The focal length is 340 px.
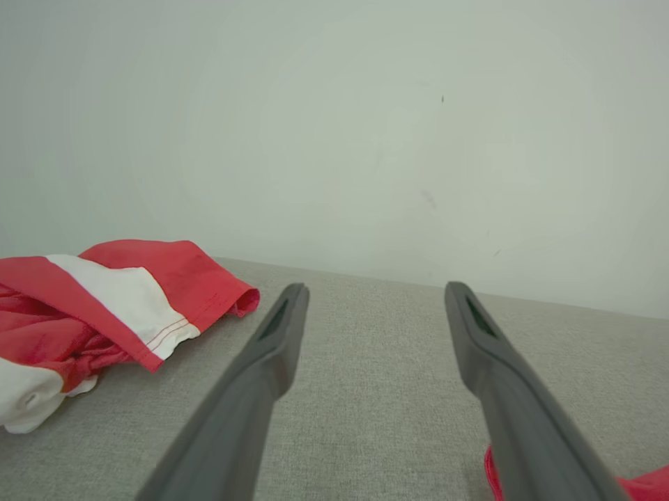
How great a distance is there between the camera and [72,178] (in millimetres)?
613

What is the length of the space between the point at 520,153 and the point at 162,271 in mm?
571

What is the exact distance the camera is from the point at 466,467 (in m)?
0.212

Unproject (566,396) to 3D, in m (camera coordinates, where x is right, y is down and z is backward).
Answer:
(0.197, 0.125, -0.275)

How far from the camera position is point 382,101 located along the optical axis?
0.543 meters

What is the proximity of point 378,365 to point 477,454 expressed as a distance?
0.096 m

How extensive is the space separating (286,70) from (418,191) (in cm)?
29.2

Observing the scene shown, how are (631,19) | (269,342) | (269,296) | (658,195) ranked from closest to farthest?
(269,342)
(269,296)
(631,19)
(658,195)

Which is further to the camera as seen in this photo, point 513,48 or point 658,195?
point 658,195

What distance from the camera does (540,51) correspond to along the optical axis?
1.654 ft

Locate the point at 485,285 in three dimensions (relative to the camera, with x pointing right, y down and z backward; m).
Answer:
(0.305, 0.073, -0.676)

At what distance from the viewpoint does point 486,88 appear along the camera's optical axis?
1.733 feet

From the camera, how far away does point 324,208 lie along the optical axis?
0.617 m

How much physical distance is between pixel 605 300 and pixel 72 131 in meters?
1.061

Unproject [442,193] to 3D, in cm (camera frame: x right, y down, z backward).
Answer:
(19.2, -10.2, -60.0)

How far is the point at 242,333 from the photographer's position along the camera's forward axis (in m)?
0.307

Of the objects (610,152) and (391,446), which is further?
(610,152)

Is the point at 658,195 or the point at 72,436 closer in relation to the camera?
the point at 72,436

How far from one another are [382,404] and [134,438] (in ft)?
0.520

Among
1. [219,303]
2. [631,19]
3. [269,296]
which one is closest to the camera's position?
[219,303]

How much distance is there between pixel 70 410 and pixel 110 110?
506 mm

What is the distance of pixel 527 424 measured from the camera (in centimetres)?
5.8

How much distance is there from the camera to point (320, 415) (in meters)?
0.238
